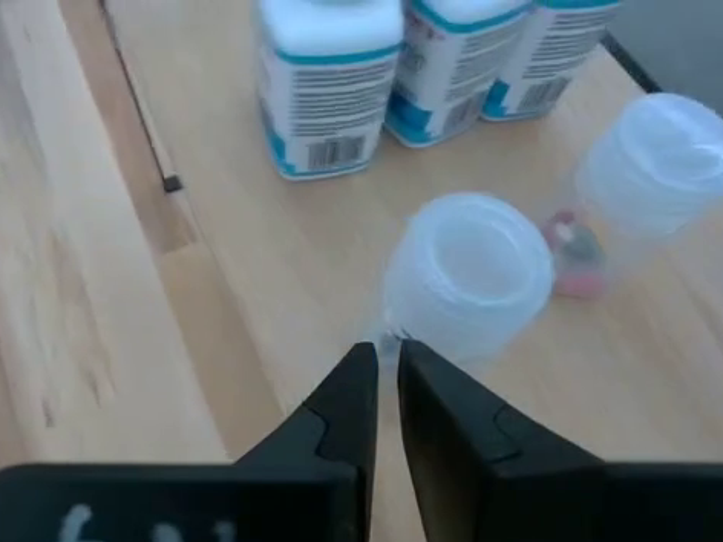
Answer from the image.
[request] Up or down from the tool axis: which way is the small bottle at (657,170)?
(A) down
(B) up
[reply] (B) up
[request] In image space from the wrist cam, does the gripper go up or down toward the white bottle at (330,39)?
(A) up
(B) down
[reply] (A) up
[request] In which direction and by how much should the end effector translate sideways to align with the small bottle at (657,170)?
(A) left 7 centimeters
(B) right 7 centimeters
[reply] (B) right 7 centimeters
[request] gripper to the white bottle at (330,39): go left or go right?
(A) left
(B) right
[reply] (A) left
